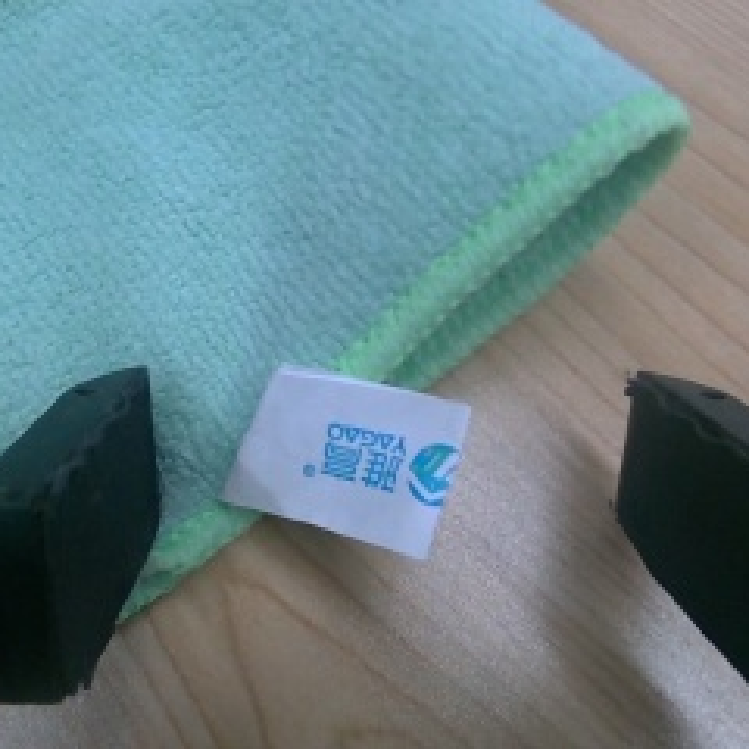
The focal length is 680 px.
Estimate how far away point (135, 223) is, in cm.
10.2
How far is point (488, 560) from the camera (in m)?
0.105
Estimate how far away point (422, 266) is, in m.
0.103
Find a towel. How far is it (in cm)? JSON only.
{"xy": [207, 191], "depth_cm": 10.0}
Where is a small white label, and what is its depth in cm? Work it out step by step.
Position in the image: (351, 450)
Opposite edges: (327, 524), (369, 380)
Span in pixels = √((369 − 327)² + (524 − 380)²) = 150 px
Real span ≈ 1.9 cm
Depth = focal length × real span ÷ span in pixels = 680 × 1.9 ÷ 150 = 8.6 cm
